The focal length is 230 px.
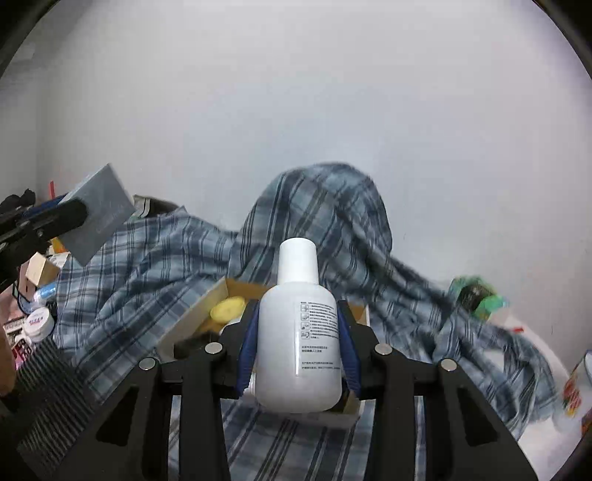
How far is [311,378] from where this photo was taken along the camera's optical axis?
2.99 inches

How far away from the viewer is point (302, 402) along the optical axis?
0.072 m

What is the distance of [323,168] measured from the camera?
35.1cm

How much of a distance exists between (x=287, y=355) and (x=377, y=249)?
0.908ft

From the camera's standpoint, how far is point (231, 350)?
0.253ft

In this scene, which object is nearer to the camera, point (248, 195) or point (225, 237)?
point (225, 237)

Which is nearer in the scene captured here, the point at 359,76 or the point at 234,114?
the point at 359,76

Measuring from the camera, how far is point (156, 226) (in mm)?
425

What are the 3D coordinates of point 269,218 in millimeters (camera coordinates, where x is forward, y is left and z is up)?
(359, 41, 46)

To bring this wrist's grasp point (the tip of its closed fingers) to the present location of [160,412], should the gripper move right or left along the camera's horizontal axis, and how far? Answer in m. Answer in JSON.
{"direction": "left", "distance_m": 0.044}

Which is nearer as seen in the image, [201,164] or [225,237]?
[225,237]

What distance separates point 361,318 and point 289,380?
0.896 ft

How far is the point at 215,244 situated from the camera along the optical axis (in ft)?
1.403

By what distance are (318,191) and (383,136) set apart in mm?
208

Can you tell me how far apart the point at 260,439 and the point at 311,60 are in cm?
62.6

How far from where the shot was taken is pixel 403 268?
1.095 feet

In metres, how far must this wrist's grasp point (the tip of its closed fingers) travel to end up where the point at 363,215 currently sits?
0.251

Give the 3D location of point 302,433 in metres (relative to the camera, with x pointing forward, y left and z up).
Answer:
(0.178, -0.008, -0.194)

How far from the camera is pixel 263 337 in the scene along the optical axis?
0.093 meters

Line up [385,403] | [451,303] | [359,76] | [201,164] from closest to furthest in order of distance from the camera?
[385,403]
[451,303]
[359,76]
[201,164]

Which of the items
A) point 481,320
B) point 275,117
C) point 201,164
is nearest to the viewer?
point 481,320

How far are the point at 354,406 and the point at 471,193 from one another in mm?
475

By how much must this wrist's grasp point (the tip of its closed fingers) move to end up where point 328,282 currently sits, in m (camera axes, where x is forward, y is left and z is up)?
(0.250, -0.054, -0.024)

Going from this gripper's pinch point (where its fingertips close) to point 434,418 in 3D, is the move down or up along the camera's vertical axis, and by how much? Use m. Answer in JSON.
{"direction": "down", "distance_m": 0.019}

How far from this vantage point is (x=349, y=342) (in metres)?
0.084

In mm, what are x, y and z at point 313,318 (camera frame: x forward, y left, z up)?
(93, -8, -30)

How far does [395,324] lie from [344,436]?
191 millimetres
